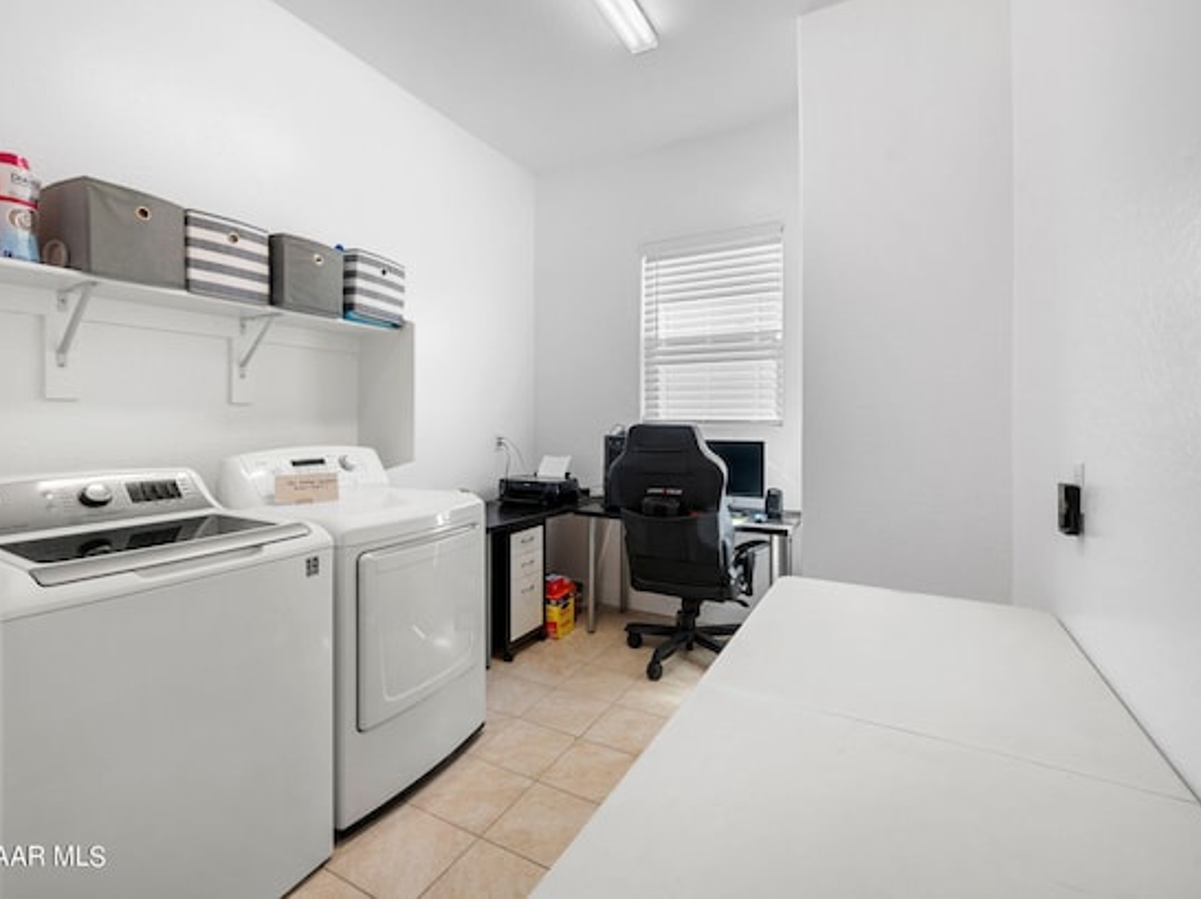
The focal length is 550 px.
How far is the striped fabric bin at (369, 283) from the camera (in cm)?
228.3
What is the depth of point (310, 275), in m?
2.003
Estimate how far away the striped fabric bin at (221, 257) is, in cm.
178.0
